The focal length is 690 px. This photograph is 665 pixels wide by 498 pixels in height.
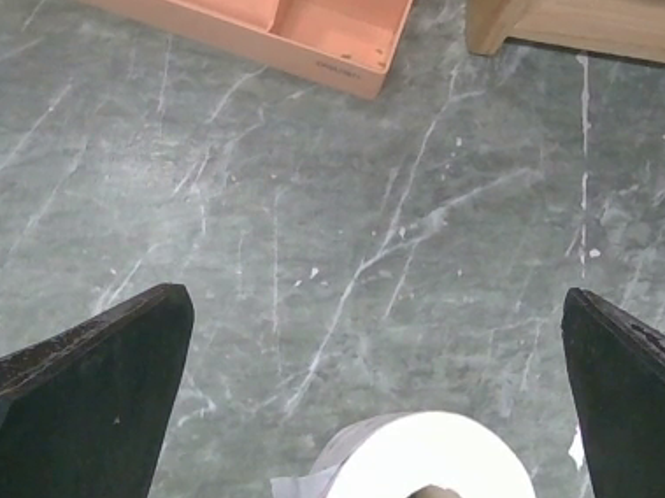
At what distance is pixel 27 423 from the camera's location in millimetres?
94

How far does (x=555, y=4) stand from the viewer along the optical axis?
0.458 meters

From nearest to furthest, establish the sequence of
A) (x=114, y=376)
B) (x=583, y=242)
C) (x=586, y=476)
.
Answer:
(x=114, y=376)
(x=586, y=476)
(x=583, y=242)

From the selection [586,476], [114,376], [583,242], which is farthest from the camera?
[583,242]

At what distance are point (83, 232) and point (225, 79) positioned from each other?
14.1cm

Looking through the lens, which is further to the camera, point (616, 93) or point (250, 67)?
point (616, 93)

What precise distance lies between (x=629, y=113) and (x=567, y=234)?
4.69 inches

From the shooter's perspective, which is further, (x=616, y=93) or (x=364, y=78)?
(x=616, y=93)

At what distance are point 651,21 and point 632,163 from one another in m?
0.107

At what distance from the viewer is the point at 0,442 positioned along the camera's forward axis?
0.088 metres

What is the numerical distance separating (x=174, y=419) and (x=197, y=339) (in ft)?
0.164

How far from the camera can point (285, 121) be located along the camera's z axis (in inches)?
19.09

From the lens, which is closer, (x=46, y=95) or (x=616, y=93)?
(x=46, y=95)

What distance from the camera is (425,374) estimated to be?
0.454 metres

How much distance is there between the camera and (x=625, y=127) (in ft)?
1.696

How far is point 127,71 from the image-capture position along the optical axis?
0.480m

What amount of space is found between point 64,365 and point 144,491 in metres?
0.042

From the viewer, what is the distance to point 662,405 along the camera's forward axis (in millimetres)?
88

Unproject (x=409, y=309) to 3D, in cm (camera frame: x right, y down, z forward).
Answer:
(5.3, 4.0, 46.3)

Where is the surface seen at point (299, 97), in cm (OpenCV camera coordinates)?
(-2.3, -10.8, 49.1)

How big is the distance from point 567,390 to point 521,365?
3.6cm

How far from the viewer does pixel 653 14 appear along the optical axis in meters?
0.467

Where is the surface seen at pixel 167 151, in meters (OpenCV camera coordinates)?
(-0.109, -0.066, 0.470)
